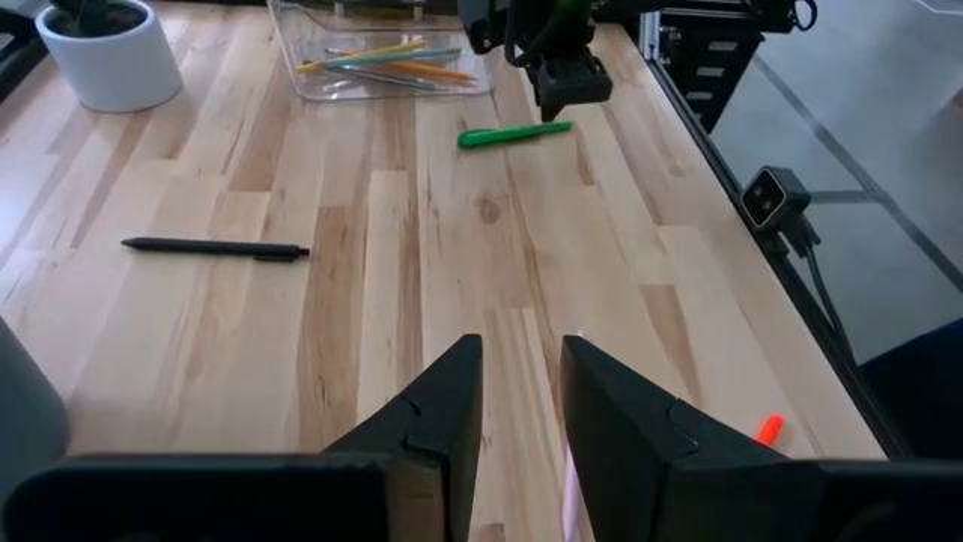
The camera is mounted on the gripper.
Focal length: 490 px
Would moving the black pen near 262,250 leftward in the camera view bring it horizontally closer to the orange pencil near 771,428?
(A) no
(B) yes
(A)
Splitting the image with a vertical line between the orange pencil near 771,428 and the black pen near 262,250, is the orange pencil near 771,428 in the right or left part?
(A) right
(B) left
(A)
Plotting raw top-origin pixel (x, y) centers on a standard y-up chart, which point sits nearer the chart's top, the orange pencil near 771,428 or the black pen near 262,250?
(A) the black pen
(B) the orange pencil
(B)
